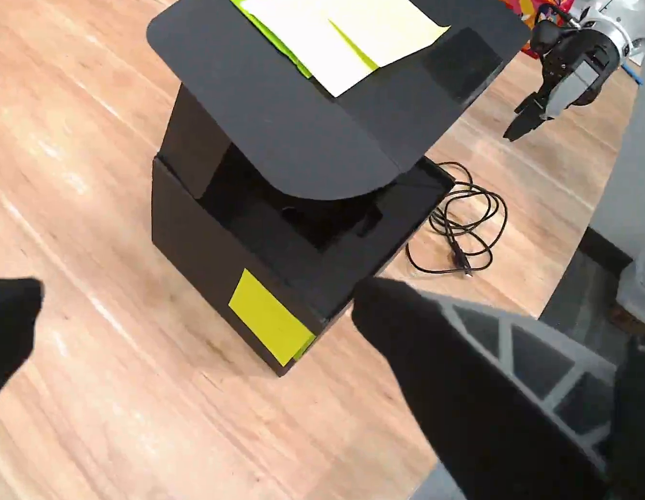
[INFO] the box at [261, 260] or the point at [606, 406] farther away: box at [261, 260]
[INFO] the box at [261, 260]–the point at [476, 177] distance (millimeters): 466
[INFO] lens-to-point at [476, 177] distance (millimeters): 744
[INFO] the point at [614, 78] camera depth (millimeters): 1062
